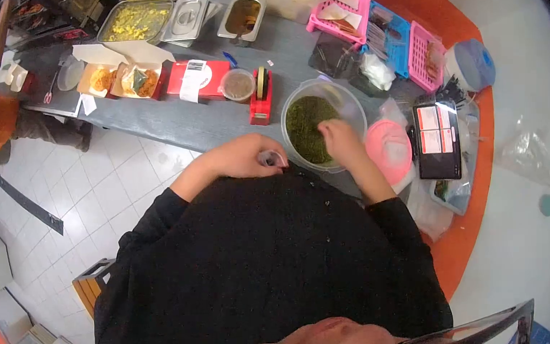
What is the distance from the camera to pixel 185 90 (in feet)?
1.869

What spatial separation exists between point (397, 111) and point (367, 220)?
0.503 metres

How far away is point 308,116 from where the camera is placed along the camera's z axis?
0.584 metres

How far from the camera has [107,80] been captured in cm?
55.4

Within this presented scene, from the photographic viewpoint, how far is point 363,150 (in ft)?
1.498

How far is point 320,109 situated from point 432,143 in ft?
1.382

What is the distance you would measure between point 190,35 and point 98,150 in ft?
4.692

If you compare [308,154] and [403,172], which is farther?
[403,172]

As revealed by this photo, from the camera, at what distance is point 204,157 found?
13.84 inches

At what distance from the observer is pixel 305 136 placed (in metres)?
0.584

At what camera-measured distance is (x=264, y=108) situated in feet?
1.957

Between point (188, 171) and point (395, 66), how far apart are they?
76.8 centimetres

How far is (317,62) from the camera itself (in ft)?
2.191

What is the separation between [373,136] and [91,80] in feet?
3.256

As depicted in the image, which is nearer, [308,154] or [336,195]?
[336,195]

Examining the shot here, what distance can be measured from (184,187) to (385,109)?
0.682 m

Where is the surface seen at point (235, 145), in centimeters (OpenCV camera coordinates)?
(-6.4, -4.3, 35.9)

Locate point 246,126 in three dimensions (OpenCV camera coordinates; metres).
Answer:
(-0.087, -0.142, 0.677)

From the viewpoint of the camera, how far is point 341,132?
461mm

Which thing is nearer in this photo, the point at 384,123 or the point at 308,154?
the point at 308,154

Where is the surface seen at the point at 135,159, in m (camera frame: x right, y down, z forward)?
(-0.996, -0.101, 1.364)
